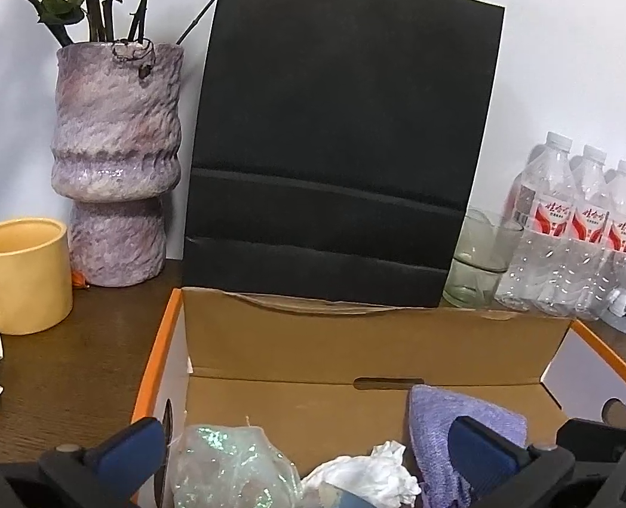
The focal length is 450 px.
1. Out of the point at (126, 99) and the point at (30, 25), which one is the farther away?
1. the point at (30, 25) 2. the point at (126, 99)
1. the point at (30, 25)
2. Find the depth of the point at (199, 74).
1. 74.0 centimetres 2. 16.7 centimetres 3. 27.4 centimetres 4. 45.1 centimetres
4. 45.1 centimetres
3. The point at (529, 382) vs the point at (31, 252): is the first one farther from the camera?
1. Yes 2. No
1. Yes
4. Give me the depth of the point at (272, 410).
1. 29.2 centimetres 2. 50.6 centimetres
1. 29.2 centimetres
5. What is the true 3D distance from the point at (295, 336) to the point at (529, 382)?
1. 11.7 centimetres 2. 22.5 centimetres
2. 22.5 centimetres
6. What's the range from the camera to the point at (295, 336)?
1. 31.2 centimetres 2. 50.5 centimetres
1. 31.2 centimetres
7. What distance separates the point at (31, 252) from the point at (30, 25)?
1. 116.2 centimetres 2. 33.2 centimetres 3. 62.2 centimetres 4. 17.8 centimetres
2. 33.2 centimetres
